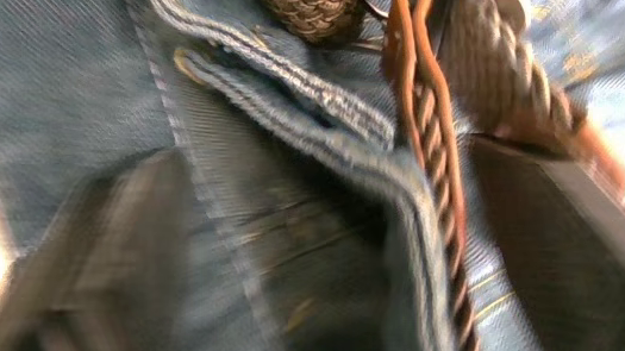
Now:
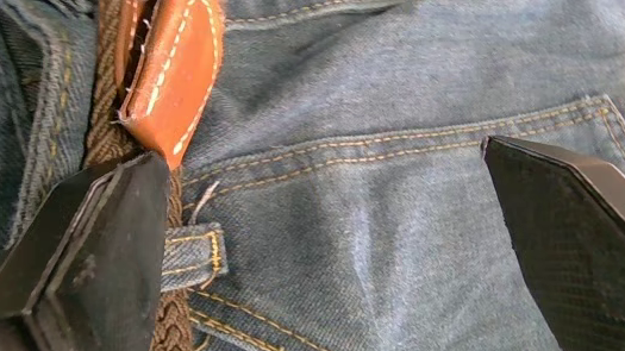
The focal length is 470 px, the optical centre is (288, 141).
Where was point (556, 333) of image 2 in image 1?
on the gripper
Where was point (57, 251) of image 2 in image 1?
on the gripper
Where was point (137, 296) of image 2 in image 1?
on the gripper
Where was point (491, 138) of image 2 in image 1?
on the gripper
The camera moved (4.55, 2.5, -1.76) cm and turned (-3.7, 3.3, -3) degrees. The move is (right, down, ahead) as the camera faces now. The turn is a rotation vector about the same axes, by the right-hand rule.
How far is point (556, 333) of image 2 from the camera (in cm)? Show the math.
Same point in image 1: it moves with the camera, so can't triangulate
Estimated depth ≈ 7.8 cm
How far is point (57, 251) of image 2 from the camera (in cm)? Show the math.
Same point in image 1: it moves with the camera, so can't triangulate
Estimated depth ≈ 6.1 cm
